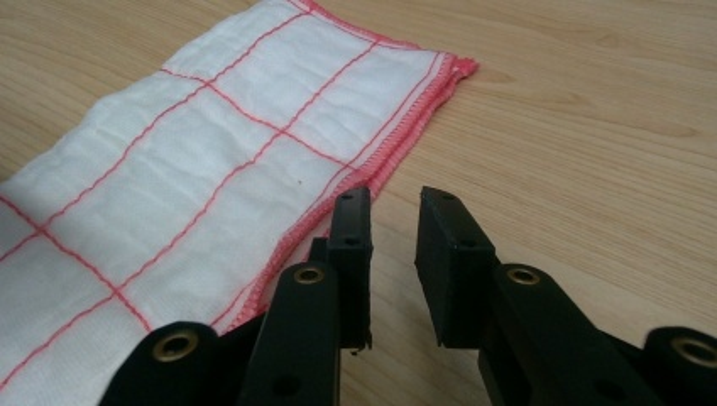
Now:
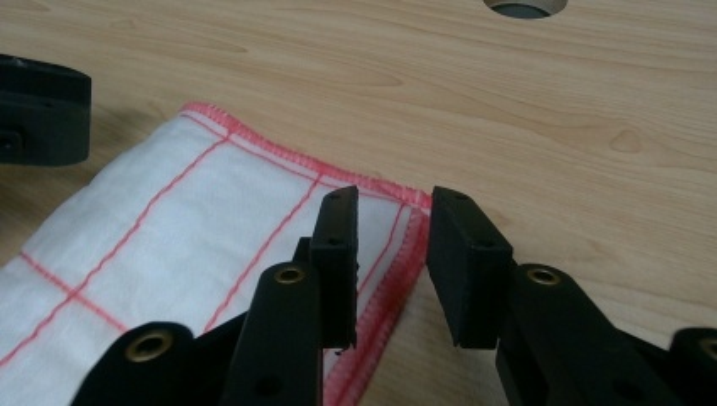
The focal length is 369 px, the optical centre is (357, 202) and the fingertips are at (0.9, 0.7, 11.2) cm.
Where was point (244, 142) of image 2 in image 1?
[321, 17]
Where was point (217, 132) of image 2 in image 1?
[301, 8]
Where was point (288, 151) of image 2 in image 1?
[353, 26]
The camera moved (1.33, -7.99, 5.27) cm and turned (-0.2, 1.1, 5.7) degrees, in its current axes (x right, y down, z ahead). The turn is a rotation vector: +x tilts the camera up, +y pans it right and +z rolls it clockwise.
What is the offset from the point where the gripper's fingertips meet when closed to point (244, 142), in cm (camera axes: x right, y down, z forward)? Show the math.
Match in image 1: (321, 17)
Lens distortion: small
Without the rotation = (321, 17) rotated by (0.2, -1.1, -5.7) degrees = (295, 20)
Shift in y = 20 − 142 = -122 px
Pixels from centre = 20 − 202 = -182 px
Depth = (focal length × move down − pixels from centre × move ahead) / shift = (369 × (-7.99) − (-182) × 5.27) / (-122) = (-2948.31 − (-959.14)) / (-122) = -1989.17 / (-122) = 16.3 cm
Right of the camera = (x − centre x) × depth / focal length = (244 − 357) × 16.3 / 369 = -5.0 cm
Down from the camera = (y − centre y) × depth / focal length = (142 − 202) × 16.3 / 369 = -2.7 cm
From the fingertips = (right, down, depth) − fingertips = (-5.0, -2.7, 16.3) − (0.9, 0.7, 11.2) = (-5.9, -3.4, 5.1) cm
Would the fingertips close on that exact spot? no
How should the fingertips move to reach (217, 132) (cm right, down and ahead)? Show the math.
Match in image 1: (301, 8)
Lens distortion: small
Without the rotation = (301, 8) rotated by (0.2, -1.1, -5.7) degrees = (274, 13)
Shift in y = 13 − 132 = -119 px
Pixels from centre = 13 − 202 = -189 px
Depth = (focal length × move down − pixels from centre × move ahead) / shift = (369 × (-7.99) − (-189) × 5.27) / (-119) = (-2948.31 − (-996.03)) / (-119) = -1952.28 / (-119) = 16.4 cm
Right of the camera = (x − centre x) × depth / focal length = (217 − 357) × 16.4 / 369 = -6.2 cm
Down from the camera = (y − centre y) × depth / focal length = (132 − 202) × 16.4 / 369 = -3.1 cm
From the fingertips = (right, down, depth) − fingertips = (-6.2, -3.1, 16.4) − (0.9, 0.7, 11.2) = (-7.1, -3.8, 5.2) cm
Would the fingertips close on that exact spot? no
